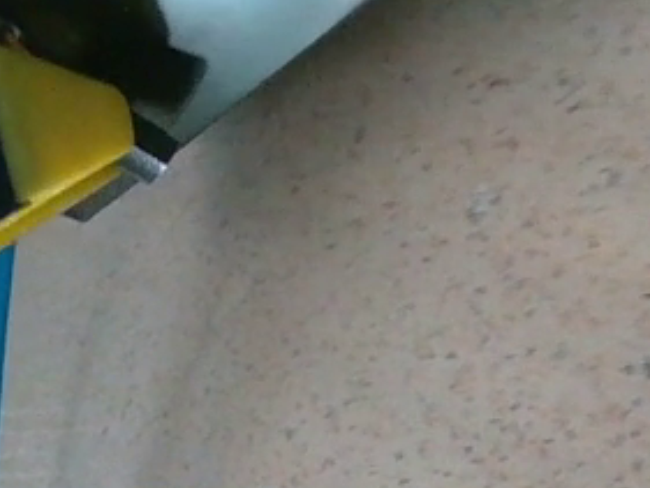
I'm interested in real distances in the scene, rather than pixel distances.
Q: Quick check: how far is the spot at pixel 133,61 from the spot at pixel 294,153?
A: About 10.8 cm.
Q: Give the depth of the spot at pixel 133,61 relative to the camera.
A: About 22.9 cm.
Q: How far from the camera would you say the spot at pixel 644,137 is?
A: About 19.9 cm.
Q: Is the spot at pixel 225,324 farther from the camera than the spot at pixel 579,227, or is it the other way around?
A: The spot at pixel 225,324.
